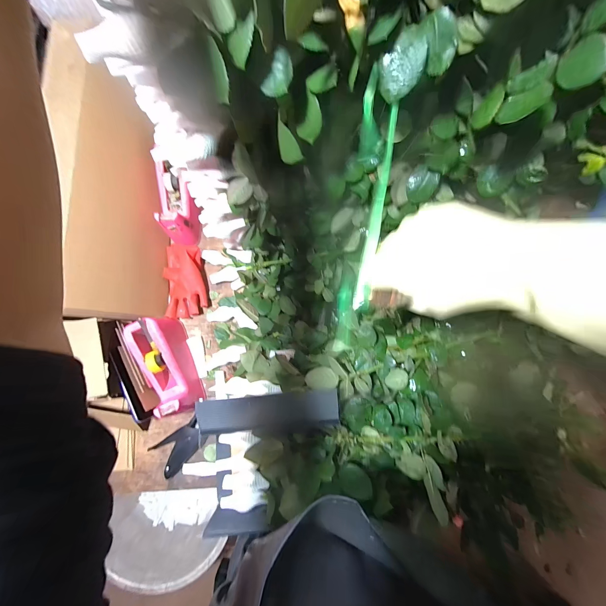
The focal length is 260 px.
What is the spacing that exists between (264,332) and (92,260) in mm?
321

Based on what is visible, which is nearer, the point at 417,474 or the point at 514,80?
the point at 514,80

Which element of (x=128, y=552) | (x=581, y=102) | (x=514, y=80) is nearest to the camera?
(x=514, y=80)

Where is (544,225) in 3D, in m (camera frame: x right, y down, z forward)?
(0.197, -0.063, 0.215)

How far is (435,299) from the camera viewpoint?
25.9 centimetres

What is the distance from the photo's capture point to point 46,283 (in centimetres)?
11.7

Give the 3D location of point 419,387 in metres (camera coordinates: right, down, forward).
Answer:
(0.218, 0.158, 0.496)

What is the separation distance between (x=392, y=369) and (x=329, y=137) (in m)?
0.383

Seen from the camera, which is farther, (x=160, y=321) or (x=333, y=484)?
(x=160, y=321)

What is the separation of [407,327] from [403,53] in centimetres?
42.1

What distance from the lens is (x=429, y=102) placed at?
32.4cm

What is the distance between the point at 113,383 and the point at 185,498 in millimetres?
982

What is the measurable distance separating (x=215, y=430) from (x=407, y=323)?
401 mm

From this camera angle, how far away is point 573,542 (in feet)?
4.133

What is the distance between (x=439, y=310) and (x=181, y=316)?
0.526 metres

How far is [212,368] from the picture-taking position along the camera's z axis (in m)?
0.584

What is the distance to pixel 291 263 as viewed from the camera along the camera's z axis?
0.566 metres

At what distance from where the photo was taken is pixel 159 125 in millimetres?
336

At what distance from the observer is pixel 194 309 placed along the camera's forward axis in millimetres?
594

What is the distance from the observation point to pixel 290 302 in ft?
1.805

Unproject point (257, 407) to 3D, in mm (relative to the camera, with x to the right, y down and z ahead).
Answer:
(-68, 155, 393)

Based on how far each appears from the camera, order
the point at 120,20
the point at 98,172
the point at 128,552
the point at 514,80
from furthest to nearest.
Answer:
the point at 128,552, the point at 98,172, the point at 514,80, the point at 120,20

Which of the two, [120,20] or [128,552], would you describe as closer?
[120,20]
